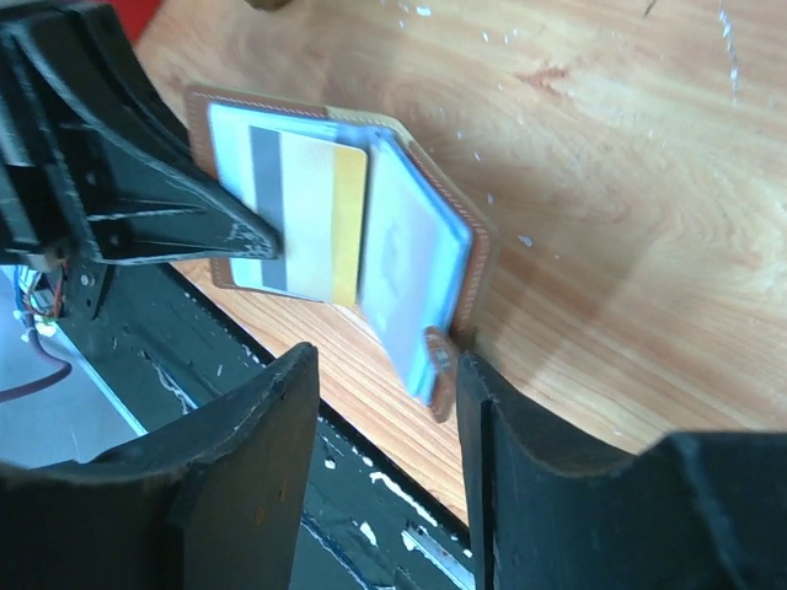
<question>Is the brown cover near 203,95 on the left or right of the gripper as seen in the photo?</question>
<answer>Left</answer>
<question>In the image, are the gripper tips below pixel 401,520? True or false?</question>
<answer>False</answer>
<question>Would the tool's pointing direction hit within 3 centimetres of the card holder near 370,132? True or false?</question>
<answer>True</answer>
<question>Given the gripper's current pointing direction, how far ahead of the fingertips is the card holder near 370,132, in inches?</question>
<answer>3.6 inches</answer>
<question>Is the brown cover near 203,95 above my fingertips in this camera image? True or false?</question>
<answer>True</answer>
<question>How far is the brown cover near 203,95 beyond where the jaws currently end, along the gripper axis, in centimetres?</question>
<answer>10.5 centimetres</answer>
